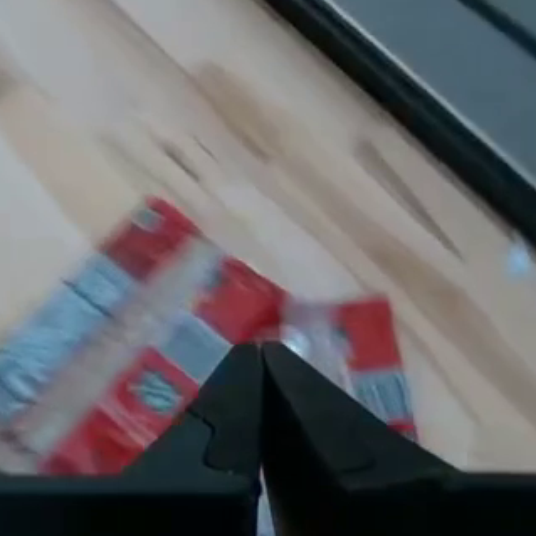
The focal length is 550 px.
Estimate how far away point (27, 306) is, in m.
0.32
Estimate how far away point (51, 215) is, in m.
0.34
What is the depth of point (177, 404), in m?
0.30
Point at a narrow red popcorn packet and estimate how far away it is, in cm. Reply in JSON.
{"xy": [5, 387], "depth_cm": 29.9}
